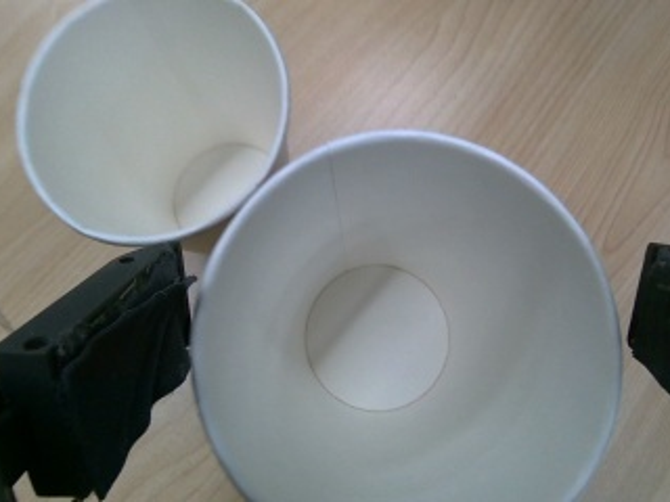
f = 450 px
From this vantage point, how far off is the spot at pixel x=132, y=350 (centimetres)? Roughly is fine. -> 7 cm
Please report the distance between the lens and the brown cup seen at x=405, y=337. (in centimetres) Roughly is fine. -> 19 cm
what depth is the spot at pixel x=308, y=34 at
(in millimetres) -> 226 mm
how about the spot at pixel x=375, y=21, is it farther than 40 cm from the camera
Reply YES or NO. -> NO
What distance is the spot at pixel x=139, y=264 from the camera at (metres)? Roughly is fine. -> 0.08 m
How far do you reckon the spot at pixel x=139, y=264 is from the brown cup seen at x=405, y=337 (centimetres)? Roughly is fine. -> 13 cm
